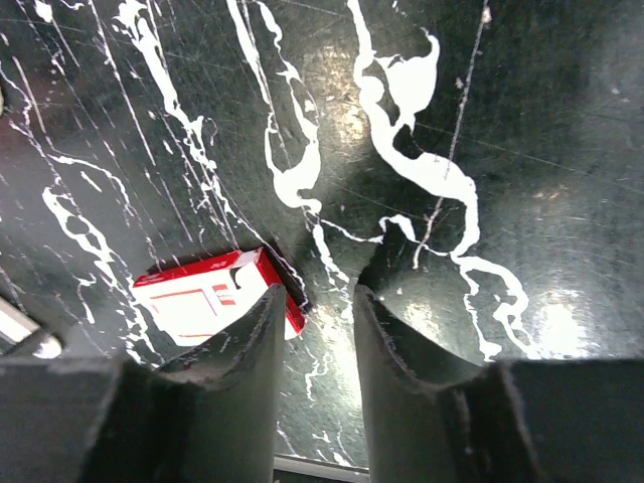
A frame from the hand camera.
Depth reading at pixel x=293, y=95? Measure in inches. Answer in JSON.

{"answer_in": 4.6}

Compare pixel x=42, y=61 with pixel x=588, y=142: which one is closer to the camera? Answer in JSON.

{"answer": "pixel x=588, y=142"}

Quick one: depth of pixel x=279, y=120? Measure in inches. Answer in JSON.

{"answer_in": 4.8}

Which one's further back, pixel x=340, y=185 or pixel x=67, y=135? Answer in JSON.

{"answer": "pixel x=67, y=135"}

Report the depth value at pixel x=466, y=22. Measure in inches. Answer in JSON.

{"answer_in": 3.6}

